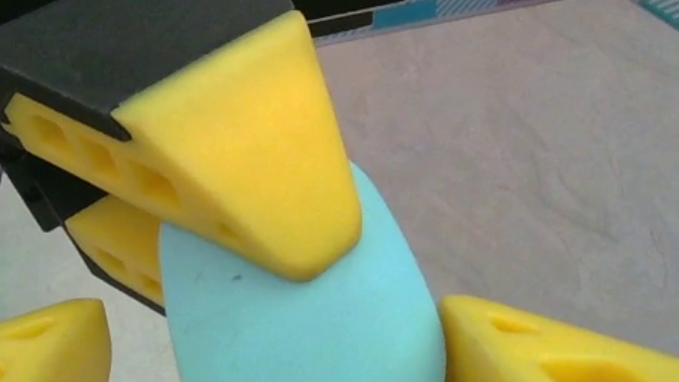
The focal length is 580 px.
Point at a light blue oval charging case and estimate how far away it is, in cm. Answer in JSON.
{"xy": [321, 370], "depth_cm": 7.8}
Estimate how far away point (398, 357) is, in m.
0.080
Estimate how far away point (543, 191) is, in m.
0.457
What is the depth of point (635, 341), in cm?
35.5
